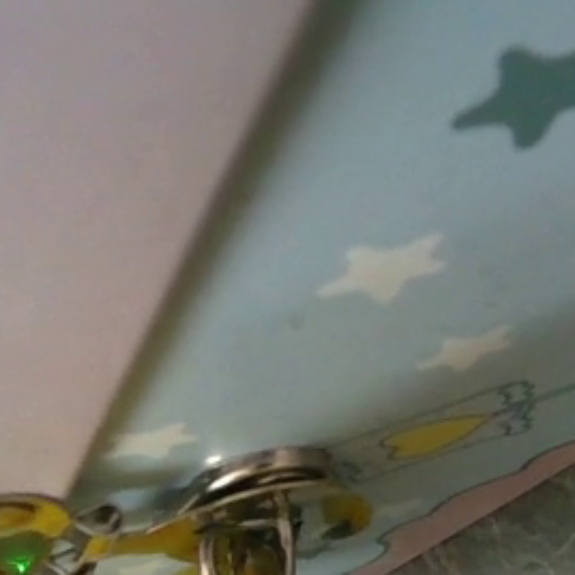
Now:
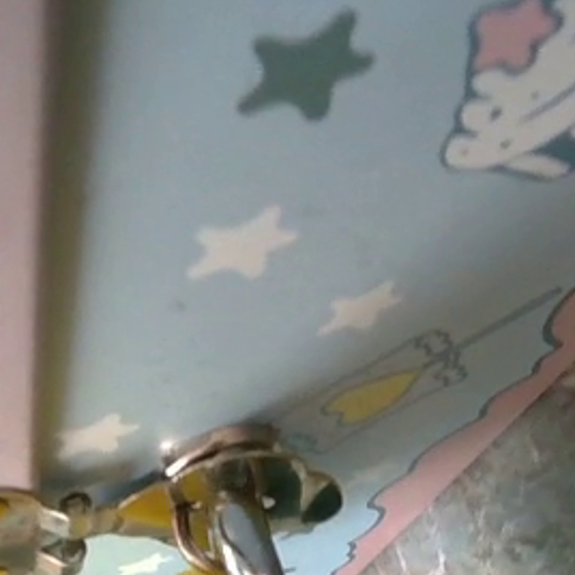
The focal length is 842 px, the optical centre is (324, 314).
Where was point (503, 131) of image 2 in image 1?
moved
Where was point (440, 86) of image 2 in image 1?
moved
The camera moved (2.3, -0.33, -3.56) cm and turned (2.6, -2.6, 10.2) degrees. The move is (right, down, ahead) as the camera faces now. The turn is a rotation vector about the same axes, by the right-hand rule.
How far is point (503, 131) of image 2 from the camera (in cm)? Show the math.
In image 1: it moved, so can't triangulate
Estimated depth: about 5.5 cm
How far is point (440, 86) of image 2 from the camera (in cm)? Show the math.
In image 1: it moved, so can't triangulate
Estimated depth: about 5.0 cm
